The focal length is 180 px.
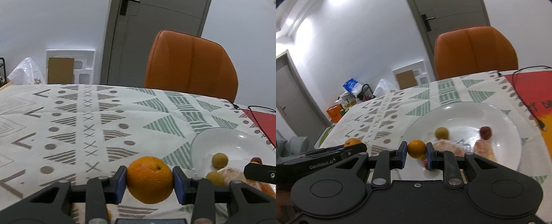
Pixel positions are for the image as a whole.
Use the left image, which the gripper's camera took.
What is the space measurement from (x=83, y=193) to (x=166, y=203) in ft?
0.481

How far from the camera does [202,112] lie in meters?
0.413

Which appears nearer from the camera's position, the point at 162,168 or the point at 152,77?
the point at 162,168

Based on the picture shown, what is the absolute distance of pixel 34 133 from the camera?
0.862 ft

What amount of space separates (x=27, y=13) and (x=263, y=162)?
1.816 metres

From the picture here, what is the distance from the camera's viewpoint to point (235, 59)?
114.4 cm

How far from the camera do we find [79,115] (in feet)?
1.081

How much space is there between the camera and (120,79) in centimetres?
169.3

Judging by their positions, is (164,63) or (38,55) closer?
(164,63)

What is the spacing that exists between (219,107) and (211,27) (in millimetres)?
1284

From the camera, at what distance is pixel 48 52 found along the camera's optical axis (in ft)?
4.591

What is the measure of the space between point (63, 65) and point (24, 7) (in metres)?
0.701

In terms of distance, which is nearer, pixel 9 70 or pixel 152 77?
pixel 152 77

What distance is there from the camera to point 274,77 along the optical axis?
0.802m

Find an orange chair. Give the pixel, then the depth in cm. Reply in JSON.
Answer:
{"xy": [190, 65], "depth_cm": 75.0}

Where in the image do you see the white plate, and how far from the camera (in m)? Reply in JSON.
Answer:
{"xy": [232, 136], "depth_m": 0.302}

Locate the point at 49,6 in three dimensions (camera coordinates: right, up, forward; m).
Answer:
(-0.766, 0.918, 1.215)

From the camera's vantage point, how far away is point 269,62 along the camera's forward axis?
0.831 m

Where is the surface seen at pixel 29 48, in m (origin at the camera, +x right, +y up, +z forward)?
(-0.996, 0.598, 1.359)
